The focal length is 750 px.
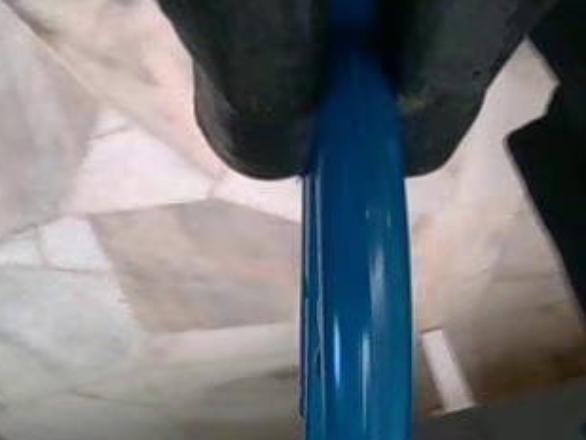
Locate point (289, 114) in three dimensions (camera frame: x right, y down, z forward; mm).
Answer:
(0, -11, 76)

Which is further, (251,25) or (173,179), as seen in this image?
(173,179)

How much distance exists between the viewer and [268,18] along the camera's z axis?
0.063 m

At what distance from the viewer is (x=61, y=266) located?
103.6 cm

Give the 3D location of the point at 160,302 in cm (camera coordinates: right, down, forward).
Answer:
(-19.3, 11.9, 111.2)

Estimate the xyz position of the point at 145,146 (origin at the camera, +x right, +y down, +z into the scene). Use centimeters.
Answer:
(-18.0, -9.0, 92.8)

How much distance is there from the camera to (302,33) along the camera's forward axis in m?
0.065

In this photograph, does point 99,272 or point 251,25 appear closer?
point 251,25

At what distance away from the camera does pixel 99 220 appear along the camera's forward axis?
99.3 cm

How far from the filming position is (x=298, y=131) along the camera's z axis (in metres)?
0.079

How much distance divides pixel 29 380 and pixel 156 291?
269 mm

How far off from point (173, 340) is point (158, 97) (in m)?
0.436

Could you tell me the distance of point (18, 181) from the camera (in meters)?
0.934

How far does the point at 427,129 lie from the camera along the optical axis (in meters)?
0.083

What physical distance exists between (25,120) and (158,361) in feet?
1.559

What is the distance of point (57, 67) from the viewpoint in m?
0.843

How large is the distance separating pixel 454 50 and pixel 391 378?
1.24 inches

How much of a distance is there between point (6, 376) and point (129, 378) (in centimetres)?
18.4

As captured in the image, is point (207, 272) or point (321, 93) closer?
point (321, 93)

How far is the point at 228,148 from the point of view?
0.282 ft

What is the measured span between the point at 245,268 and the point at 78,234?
0.780ft
